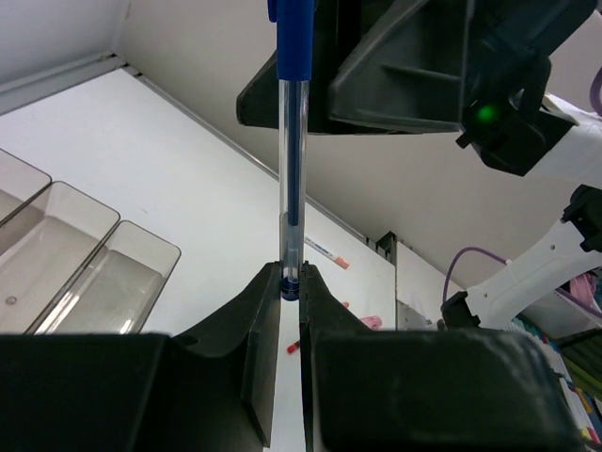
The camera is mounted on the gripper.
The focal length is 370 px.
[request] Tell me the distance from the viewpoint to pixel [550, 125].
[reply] Approx. 285 millimeters
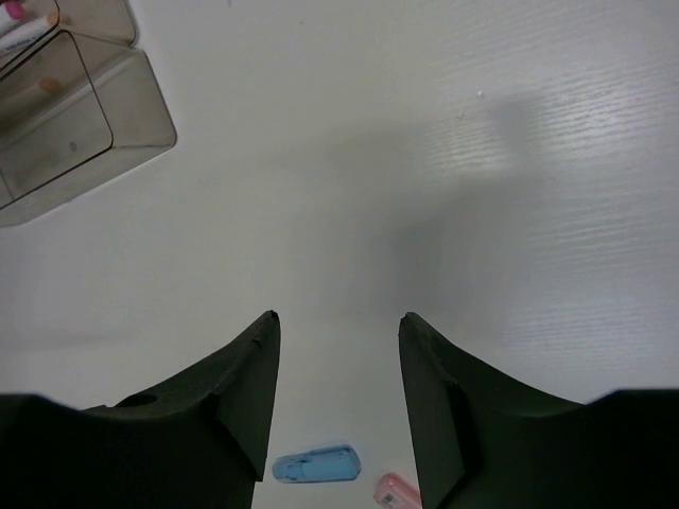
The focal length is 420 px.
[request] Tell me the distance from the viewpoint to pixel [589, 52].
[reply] Approx. 216 millimeters
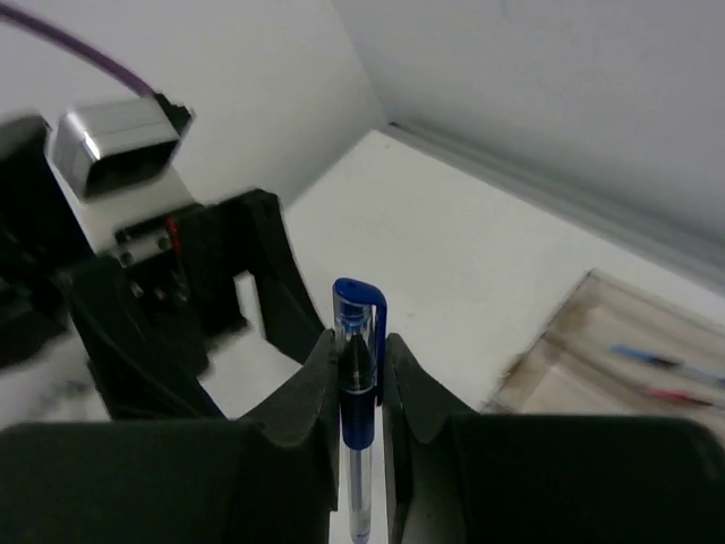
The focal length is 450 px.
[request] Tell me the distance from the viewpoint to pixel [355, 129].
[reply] Approx. 906 millimeters
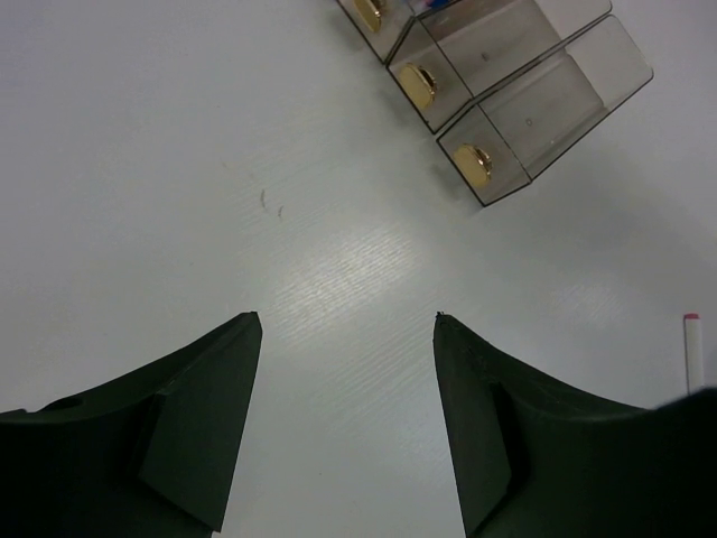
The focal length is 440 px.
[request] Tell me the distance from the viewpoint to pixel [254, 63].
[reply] Approx. 362 millimeters
